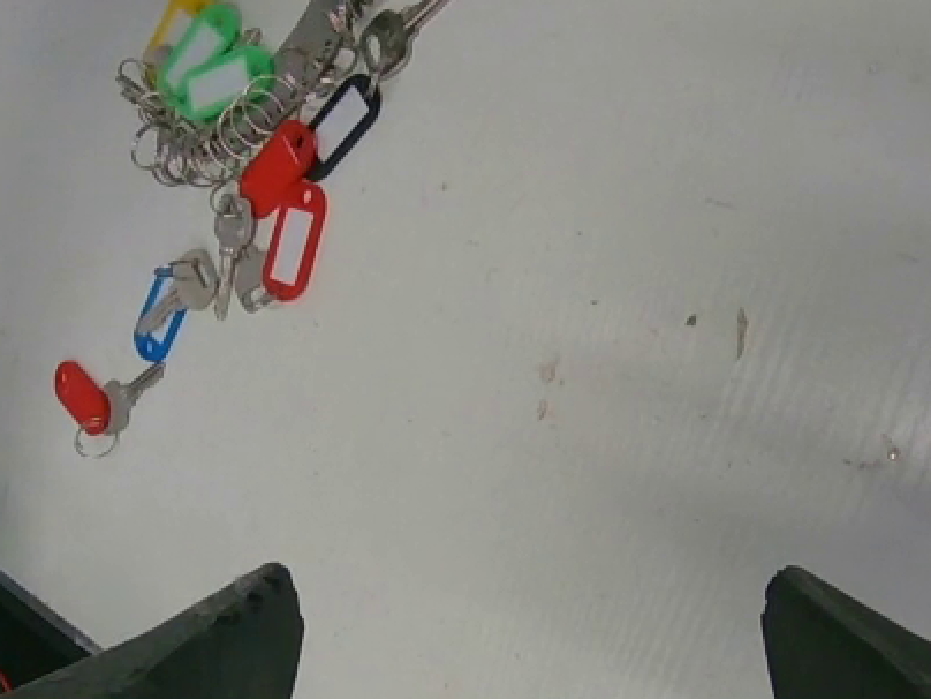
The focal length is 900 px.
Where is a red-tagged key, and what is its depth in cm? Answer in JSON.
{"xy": [289, 153], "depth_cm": 35.8}
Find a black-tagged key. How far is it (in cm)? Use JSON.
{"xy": [356, 102], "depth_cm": 34.5}
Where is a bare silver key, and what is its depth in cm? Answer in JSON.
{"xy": [385, 44], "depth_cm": 33.7}
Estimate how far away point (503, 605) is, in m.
0.32
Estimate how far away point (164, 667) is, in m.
0.10
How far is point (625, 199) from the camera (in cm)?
29.0
